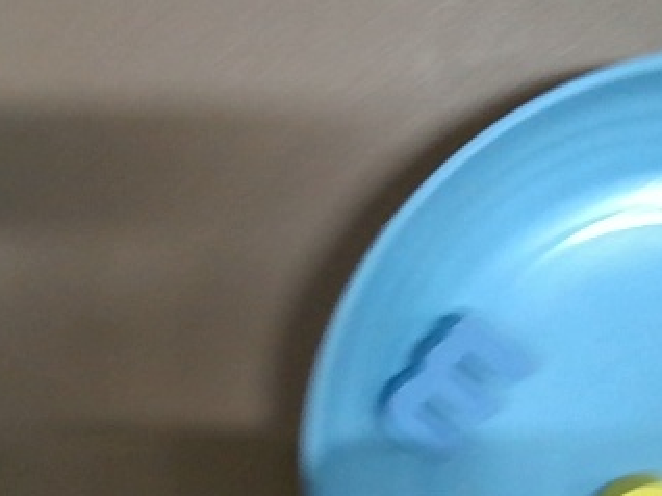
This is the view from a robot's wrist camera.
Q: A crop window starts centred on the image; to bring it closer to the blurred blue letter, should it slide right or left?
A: Right.
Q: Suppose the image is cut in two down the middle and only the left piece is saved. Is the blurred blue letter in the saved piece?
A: No.
